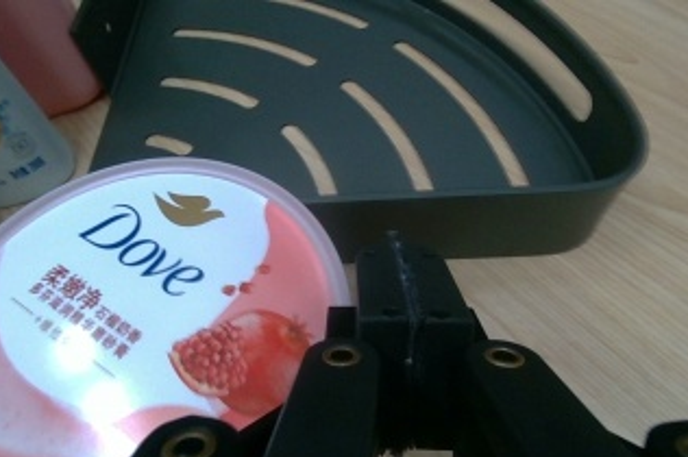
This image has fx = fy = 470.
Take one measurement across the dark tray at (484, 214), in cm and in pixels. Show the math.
Real span ≈ 23.1 cm
Edge pixels: (103, 129), (643, 129)
Span in the image = 643 - 103 = 540 px
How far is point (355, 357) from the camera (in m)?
0.07
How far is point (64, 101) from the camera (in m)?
0.23
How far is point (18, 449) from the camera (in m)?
0.09
